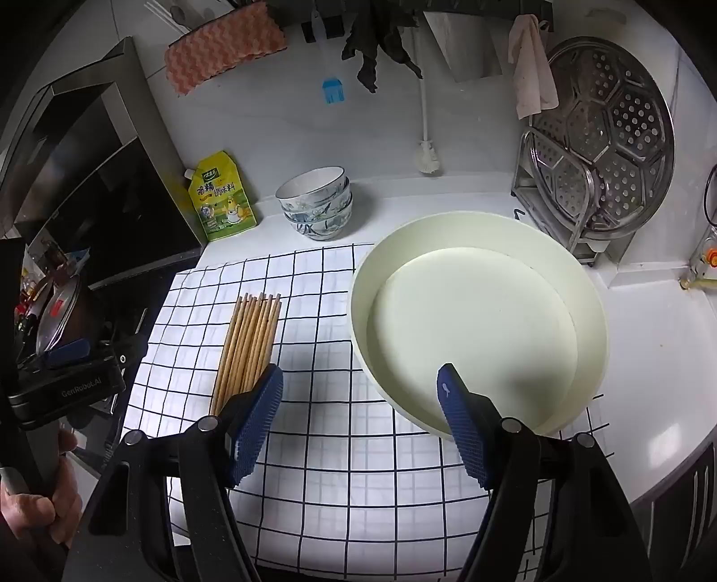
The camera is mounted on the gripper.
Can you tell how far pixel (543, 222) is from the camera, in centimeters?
39.2 centimeters.

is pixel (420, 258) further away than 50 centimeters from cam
No.

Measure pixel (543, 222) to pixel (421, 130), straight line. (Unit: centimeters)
26.9 centimeters.

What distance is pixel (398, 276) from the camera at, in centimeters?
35.8 centimeters.

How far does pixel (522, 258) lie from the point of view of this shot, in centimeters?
33.5 centimeters.

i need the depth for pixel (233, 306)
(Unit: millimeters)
405 millimeters.

